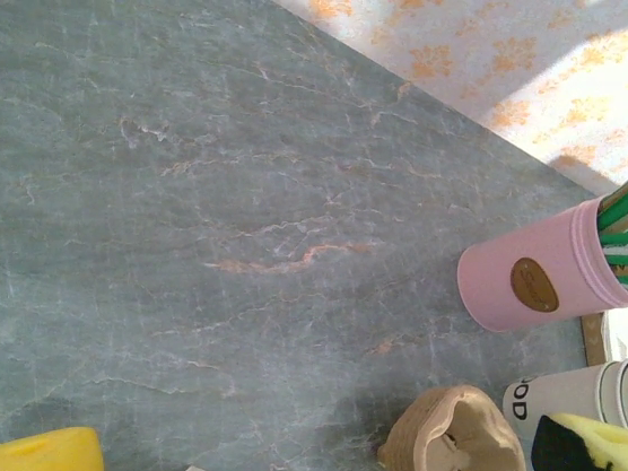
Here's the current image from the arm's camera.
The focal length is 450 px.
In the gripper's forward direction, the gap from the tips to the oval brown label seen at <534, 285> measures 12 inches.
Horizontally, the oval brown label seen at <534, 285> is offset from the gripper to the right.
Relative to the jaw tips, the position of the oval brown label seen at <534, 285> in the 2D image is higher.
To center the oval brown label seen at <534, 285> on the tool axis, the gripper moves 8 inches right and 5 inches down.
